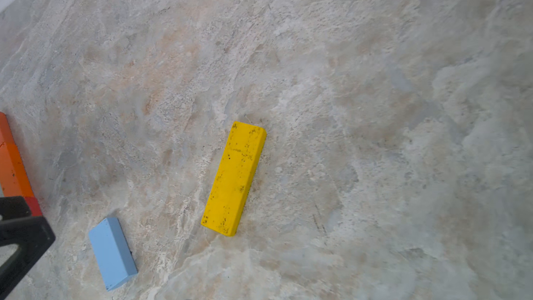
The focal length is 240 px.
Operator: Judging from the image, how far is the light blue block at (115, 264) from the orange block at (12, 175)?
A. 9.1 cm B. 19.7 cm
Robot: B.
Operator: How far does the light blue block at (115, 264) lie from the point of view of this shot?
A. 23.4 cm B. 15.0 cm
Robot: A.
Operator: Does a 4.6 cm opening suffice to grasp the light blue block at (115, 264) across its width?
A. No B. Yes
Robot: B.
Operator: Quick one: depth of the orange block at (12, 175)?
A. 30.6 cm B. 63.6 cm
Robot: A.
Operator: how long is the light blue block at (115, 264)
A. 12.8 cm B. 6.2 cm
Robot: B.
